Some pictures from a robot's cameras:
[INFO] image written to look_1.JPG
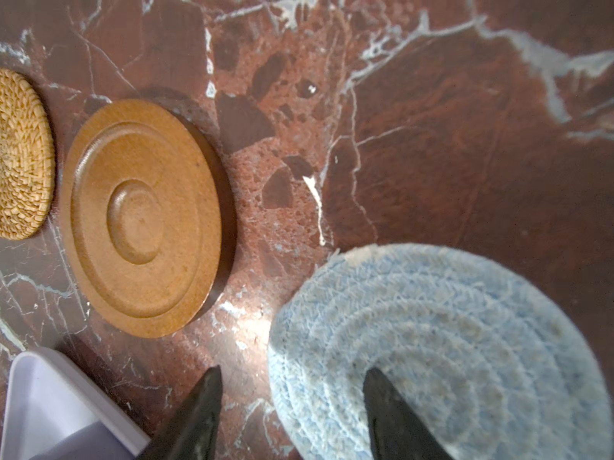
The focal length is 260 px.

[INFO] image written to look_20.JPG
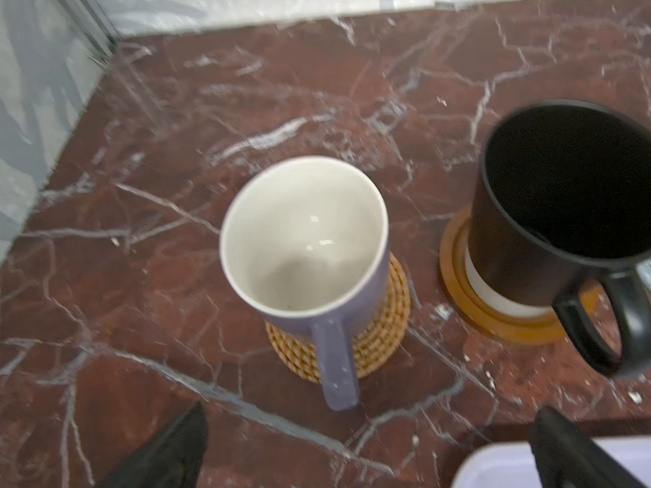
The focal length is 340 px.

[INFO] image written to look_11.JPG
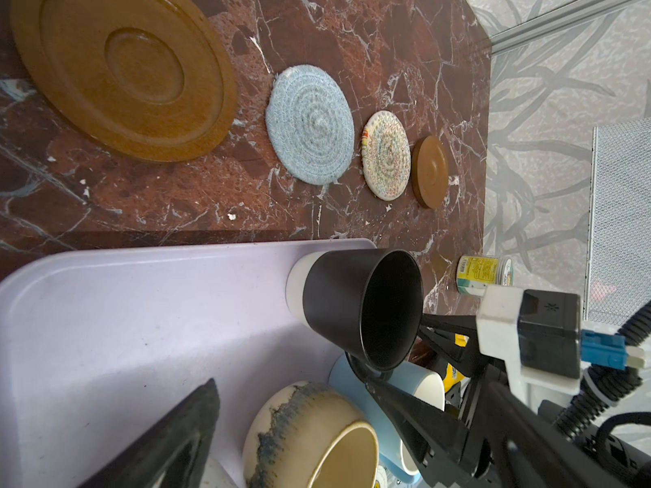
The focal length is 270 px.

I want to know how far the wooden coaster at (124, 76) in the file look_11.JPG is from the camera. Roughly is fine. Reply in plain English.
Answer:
Measured from the camera, the wooden coaster at (124, 76) in the file look_11.JPG is 0.18 metres away.
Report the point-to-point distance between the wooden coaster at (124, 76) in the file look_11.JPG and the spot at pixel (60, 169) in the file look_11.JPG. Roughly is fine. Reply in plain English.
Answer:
distance from the wooden coaster at (124, 76) in the file look_11.JPG to the spot at pixel (60, 169) in the file look_11.JPG is roughly 0.06 metres
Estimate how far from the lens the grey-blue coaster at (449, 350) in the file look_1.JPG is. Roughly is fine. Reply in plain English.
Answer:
The camera depth at the grey-blue coaster at (449, 350) in the file look_1.JPG is 0.09 metres.
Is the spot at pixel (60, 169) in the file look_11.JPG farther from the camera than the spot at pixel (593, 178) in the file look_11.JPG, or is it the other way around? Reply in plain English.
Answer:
Ranking the spot at pixel (60, 169) in the file look_11.JPG and the spot at pixel (593, 178) in the file look_11.JPG by depth, the farther comes out as the spot at pixel (593, 178) in the file look_11.JPG.
